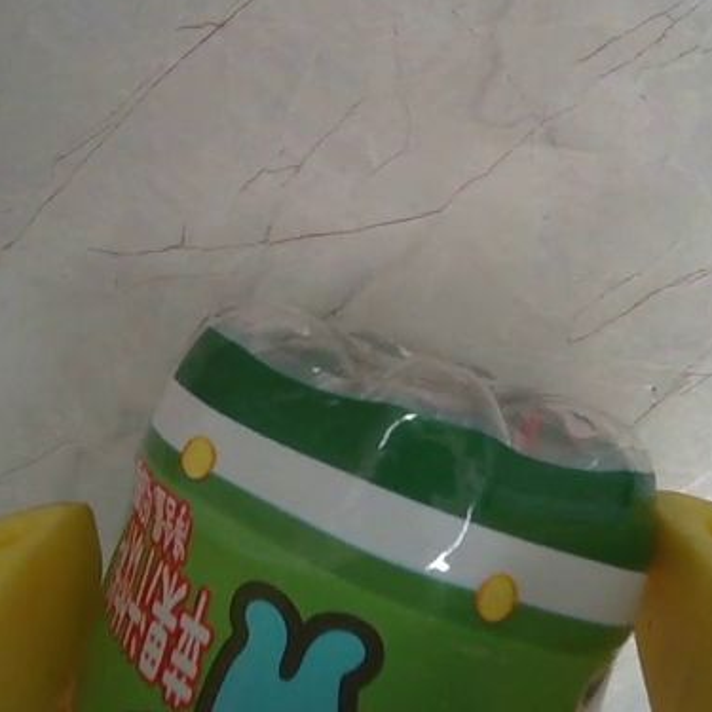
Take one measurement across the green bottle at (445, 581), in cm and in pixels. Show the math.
Real span ≈ 5.5 cm
Edge pixels: (133, 497), (628, 630)
Span in the image = √((628 − 133)² + (630 − 497)²) = 513 px
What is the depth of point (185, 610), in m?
0.073
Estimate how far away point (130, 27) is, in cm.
13.2
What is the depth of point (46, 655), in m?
0.079
